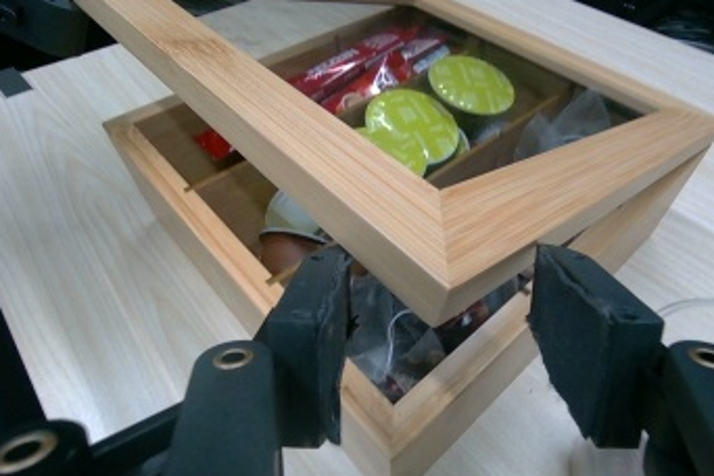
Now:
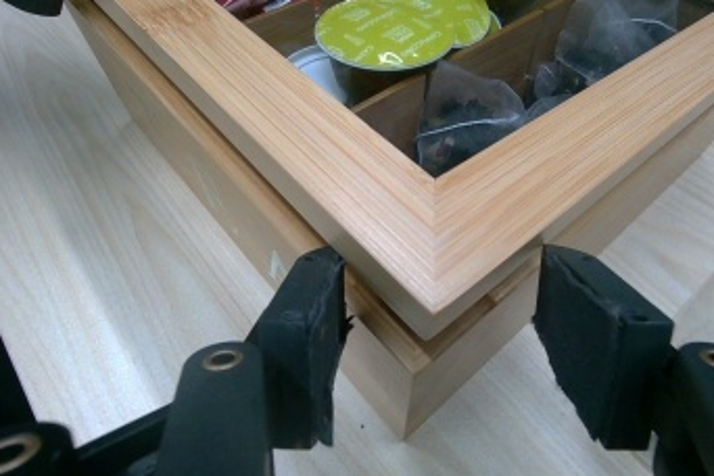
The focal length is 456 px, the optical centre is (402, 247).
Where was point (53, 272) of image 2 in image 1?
[91, 361]
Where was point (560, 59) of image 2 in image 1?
hidden
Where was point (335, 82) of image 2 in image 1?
hidden
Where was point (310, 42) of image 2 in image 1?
hidden
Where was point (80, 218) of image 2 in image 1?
[113, 311]
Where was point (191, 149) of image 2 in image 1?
[213, 264]
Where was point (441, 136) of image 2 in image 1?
hidden
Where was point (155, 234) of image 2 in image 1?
[178, 324]
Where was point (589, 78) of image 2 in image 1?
hidden
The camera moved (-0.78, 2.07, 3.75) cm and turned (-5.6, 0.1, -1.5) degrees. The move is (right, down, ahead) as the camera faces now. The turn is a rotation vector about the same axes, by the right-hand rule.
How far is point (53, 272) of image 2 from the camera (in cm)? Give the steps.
In image 1: (91, 361)
Lens distortion: small
Corrected for the turn = (91, 361) rotated by (5.6, -0.1, 1.5) degrees = (93, 307)
Disparity in x = 93 - 53 = 40 px
Pixels from centre = 93 - 402 = -309 px
Depth = (focal length * move right - pixels from centre * move ahead) / disparity = (456 * (-0.78) - (-309) * 3.75) / 40 = (-355.68 - (-1158.75)) / 40 = 803.07 / 40 = 20.1 cm
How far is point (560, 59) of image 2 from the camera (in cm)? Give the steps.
In image 1: hidden, so can't triangulate
Depth by eye: about 19.5 cm
